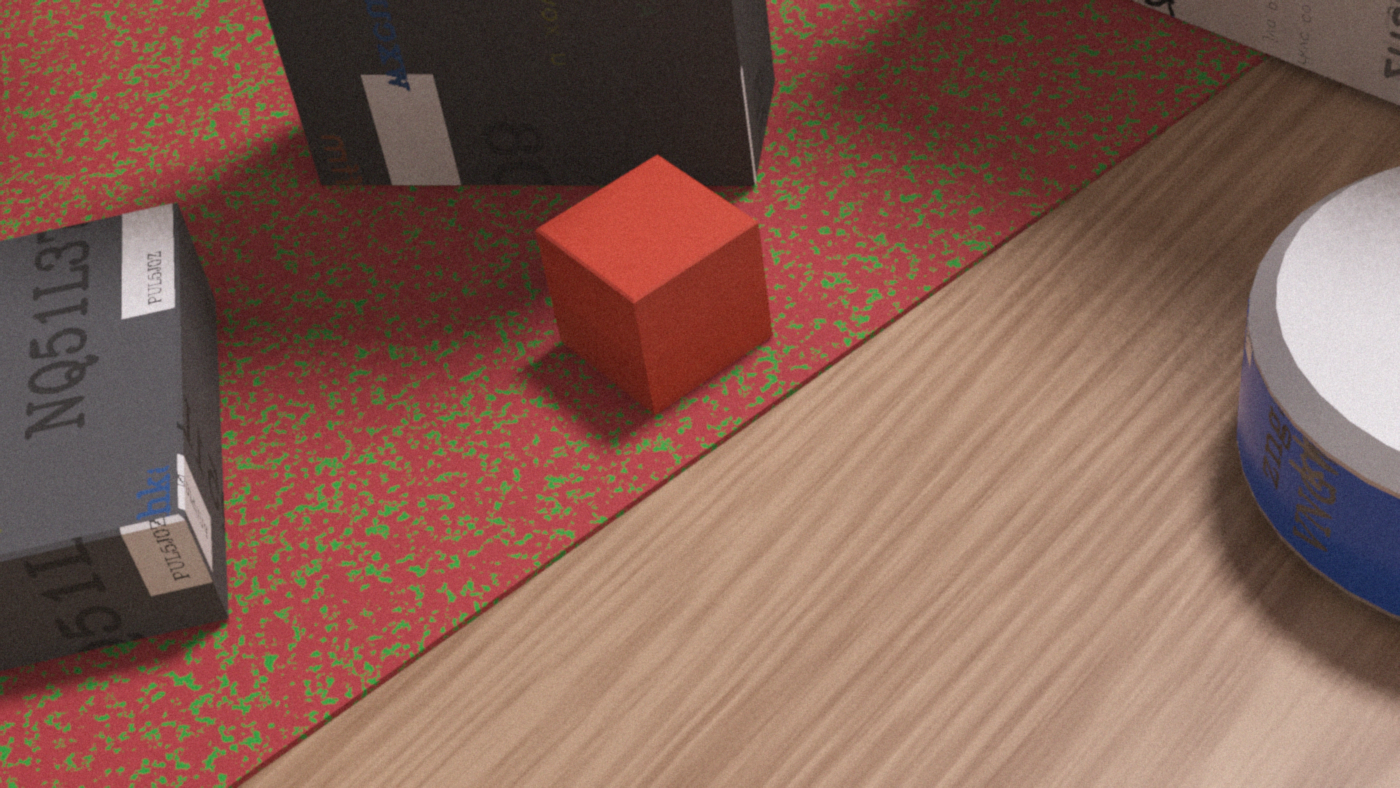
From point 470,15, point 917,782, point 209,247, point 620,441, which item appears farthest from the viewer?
point 209,247

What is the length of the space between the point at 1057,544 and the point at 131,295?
0.170 m

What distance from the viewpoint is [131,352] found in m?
0.356

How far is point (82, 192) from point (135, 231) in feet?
0.207

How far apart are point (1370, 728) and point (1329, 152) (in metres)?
0.137

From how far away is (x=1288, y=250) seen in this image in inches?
13.01

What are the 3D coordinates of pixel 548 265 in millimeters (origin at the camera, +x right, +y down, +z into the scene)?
(-27, -23, 369)

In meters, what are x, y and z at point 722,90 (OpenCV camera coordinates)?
(0.004, -0.059, 0.394)

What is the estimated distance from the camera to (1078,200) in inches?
15.69

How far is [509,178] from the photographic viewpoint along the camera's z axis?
1.371 ft

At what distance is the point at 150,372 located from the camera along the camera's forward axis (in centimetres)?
35.2

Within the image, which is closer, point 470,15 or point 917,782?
point 917,782

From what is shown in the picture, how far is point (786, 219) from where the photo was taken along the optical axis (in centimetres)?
40.2

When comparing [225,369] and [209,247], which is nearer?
[225,369]

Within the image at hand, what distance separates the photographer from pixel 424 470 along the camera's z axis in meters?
0.365

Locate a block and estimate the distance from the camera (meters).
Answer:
[656,282], 0.351 meters

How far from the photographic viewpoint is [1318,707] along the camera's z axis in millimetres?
310

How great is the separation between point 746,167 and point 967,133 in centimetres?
4.7
